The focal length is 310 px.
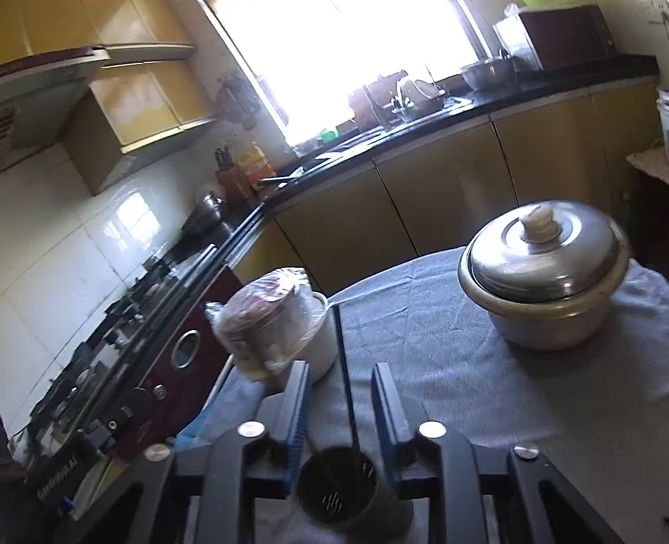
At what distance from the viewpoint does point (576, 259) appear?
24.0 cm

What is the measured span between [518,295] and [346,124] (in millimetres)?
1446

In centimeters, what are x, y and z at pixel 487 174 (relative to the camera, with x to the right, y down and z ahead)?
(50.2, -32.8, 91.5)

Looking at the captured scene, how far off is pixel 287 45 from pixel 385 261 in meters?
1.222

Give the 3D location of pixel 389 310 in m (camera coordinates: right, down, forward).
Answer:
(0.095, 0.065, 0.532)

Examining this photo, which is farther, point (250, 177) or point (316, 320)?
point (250, 177)

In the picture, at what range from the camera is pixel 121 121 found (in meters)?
0.881

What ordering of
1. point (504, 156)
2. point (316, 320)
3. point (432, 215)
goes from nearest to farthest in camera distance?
1. point (316, 320)
2. point (504, 156)
3. point (432, 215)

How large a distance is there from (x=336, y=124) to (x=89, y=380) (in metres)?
1.532

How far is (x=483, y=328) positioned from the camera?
38.8 centimetres

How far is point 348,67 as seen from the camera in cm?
133.6

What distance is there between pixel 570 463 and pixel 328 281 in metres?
1.117

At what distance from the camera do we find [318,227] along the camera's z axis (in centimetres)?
115.3

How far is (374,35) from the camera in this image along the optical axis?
1.219m

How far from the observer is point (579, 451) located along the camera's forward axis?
0.623 feet

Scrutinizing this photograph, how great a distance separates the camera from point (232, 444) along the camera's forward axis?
7.4cm

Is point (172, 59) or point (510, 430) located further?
point (172, 59)
